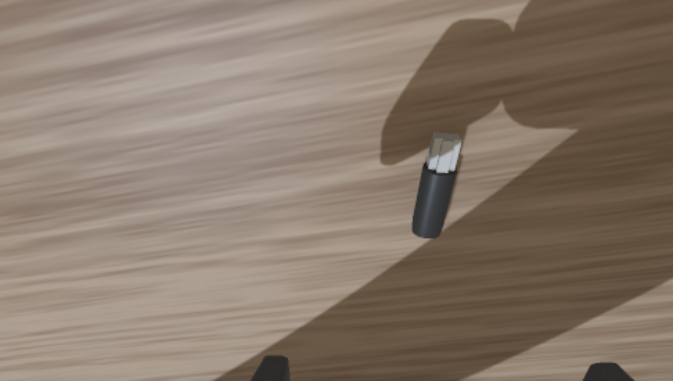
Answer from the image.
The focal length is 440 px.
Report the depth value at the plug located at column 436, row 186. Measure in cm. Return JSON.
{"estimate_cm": 20.0}

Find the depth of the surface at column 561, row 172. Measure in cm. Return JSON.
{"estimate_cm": 20.9}

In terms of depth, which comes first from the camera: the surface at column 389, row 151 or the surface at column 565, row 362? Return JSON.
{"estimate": "surface at column 389, row 151"}

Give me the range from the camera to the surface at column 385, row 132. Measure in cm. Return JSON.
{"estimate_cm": 20.3}

